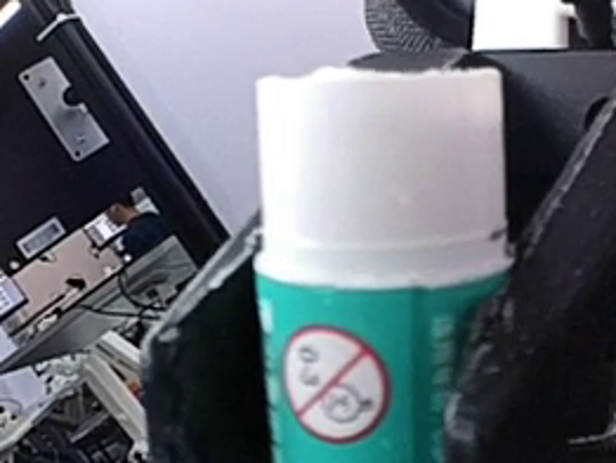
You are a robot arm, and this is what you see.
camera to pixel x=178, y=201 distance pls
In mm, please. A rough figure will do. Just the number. 685
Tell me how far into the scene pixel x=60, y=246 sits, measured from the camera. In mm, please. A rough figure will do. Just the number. 790
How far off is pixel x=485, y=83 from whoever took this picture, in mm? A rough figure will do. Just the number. 66
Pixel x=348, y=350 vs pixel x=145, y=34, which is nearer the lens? pixel x=348, y=350
